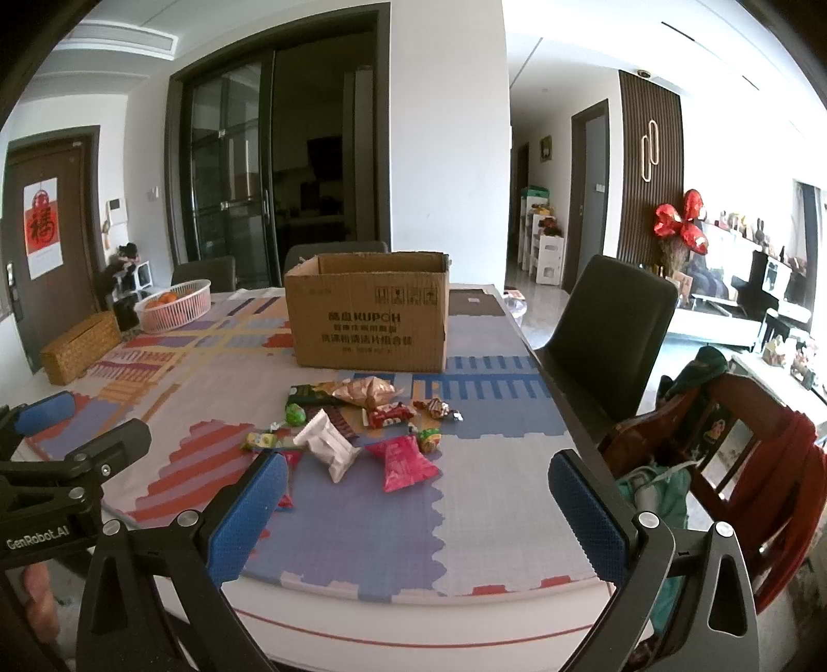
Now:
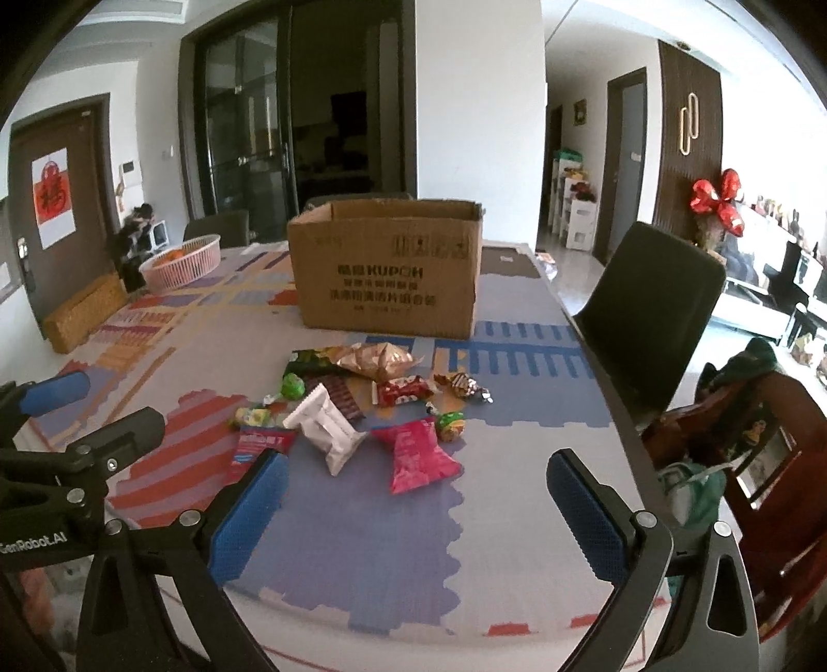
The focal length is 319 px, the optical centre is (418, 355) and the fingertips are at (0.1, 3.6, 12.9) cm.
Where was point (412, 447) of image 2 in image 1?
[399, 455]
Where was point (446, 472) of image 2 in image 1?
[428, 474]
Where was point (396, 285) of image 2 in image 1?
[378, 328]
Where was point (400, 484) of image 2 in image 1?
[391, 484]
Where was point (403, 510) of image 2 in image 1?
[395, 506]
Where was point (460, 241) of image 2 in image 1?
[430, 290]
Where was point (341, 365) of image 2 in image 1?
[336, 396]
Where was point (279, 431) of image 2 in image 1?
[287, 450]
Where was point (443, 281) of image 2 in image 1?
[417, 325]
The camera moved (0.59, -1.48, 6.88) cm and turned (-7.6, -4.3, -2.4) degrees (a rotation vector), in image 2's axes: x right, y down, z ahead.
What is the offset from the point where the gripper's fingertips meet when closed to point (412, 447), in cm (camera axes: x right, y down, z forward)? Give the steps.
Same point in image 1: (399, 455)
Lens distortion: small
Without the rotation = (399, 455) rotated by (7.6, 4.3, 2.4) degrees = (420, 410)
Shift in y = 410 - 447 = -37 px
Pixels from centre = 410 - 355 = 55 px
Depth = (focal length * move down - pixels from centre * move ahead) / shift = (319 * (-1.48) - 55 * 6.88) / (-37) = (-472.12 - 378.4) / (-37) = -850.52 / (-37) = 23.0 cm
Right of the camera ≈ -0.4 cm
Down from the camera ≈ 6.8 cm
From the fingertips = (right, down, depth) - fingertips = (-0.4, 6.8, 23.0) - (0.1, 3.6, 12.9) = (-0.5, 3.2, 10.1) cm
Would closing now pinch that exact spot? no
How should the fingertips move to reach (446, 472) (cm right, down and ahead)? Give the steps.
Same point in image 1: (428, 474)
Lens distortion: small
Without the rotation = (428, 474) rotated by (7.6, 4.3, 2.4) degrees = (447, 429)
Shift in y = 429 - 472 = -43 px
Pixels from centre = 429 - 355 = 74 px
Depth = (focal length * move down - pixels from centre * move ahead) / shift = (319 * (-1.48) - 74 * 6.88) / (-43) = (-472.12 - 509.12) / (-43) = -981.24 / (-43) = 22.8 cm
Right of the camera ≈ 2.1 cm
Down from the camera ≈ 8.7 cm
From the fingertips = (right, down, depth) - fingertips = (2.1, 8.7, 22.8) - (0.1, 3.6, 12.9) = (2.0, 5.1, 9.9) cm
Would closing now pinch that exact spot? no
